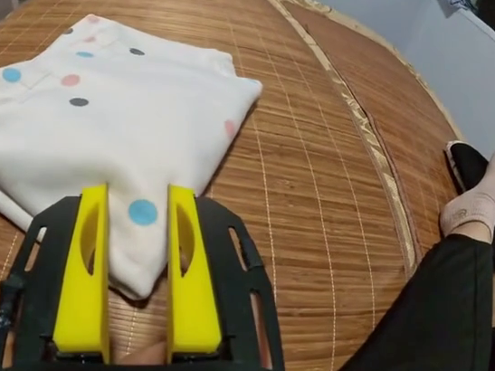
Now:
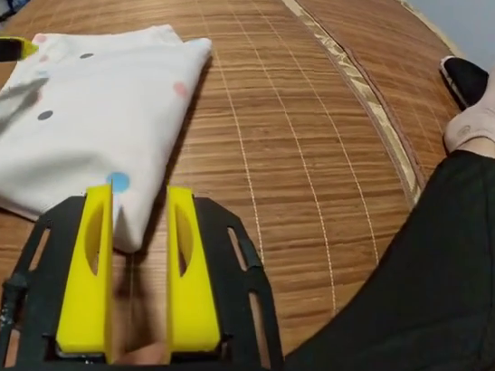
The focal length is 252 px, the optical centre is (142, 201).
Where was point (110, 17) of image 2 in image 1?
[141, 22]
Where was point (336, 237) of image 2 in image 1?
[342, 308]
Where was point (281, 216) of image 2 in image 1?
[297, 280]
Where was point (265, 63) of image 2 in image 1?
[294, 112]
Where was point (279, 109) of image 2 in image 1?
[305, 164]
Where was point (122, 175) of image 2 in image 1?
[148, 204]
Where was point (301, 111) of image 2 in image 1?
[325, 171]
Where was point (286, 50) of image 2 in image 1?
[314, 103]
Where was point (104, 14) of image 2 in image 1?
[134, 16]
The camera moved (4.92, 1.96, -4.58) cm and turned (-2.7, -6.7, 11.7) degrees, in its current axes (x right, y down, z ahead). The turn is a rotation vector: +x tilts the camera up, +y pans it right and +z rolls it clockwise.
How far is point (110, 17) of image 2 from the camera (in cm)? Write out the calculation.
In image 1: (141, 22)
Lens distortion: too large to triangulate
Depth by eye ≈ 57.1 cm
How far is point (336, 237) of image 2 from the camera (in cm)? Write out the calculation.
In image 1: (342, 308)
Lens distortion: too large to triangulate
Depth by eye ≈ 24.0 cm
